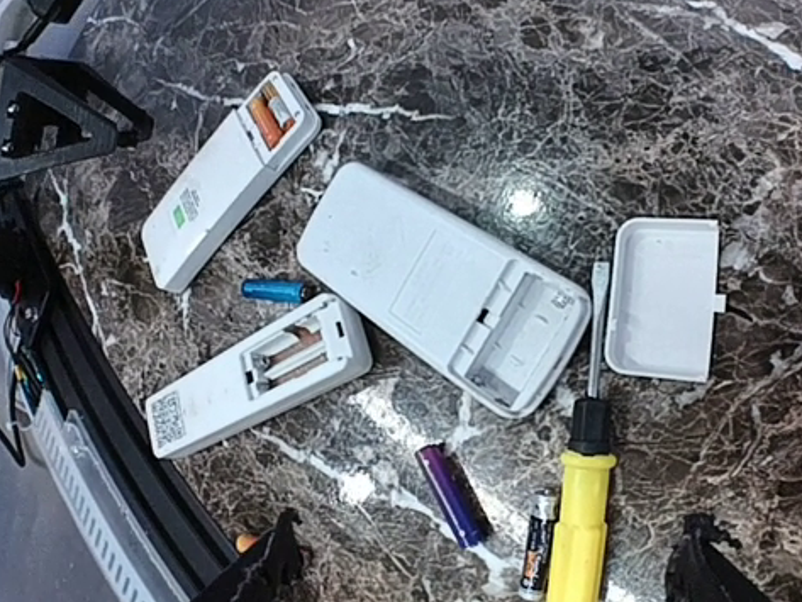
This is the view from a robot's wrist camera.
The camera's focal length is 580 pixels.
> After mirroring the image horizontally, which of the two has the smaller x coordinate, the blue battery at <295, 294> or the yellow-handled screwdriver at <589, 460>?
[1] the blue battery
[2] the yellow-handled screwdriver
2
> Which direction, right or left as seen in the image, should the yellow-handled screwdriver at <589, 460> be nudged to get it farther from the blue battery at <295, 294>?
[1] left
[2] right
2
